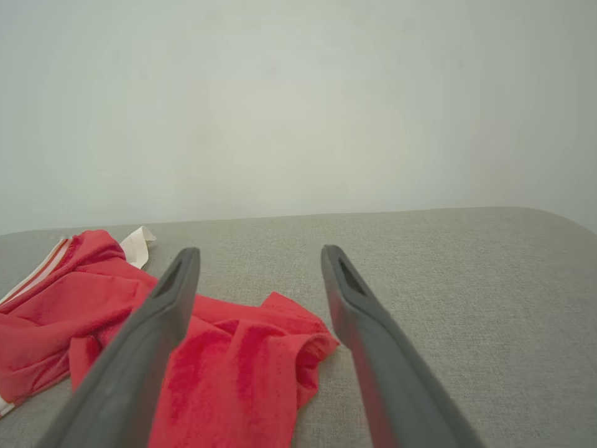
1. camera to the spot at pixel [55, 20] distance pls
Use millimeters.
approximately 548 millimeters
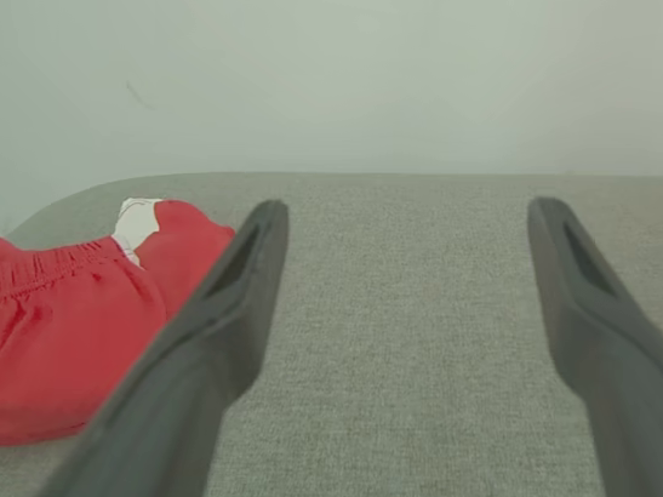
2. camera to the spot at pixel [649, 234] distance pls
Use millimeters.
approximately 354 millimeters
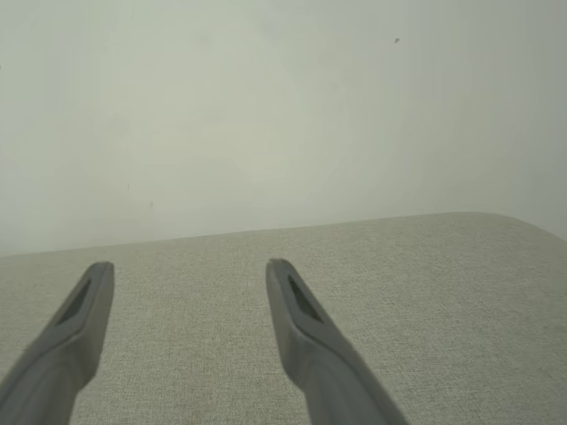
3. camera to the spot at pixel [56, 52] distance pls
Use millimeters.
approximately 517 millimeters
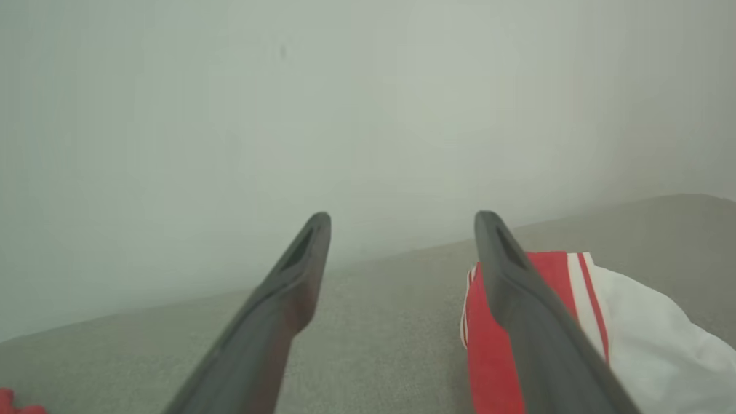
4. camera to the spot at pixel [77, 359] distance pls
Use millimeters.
approximately 324 millimeters
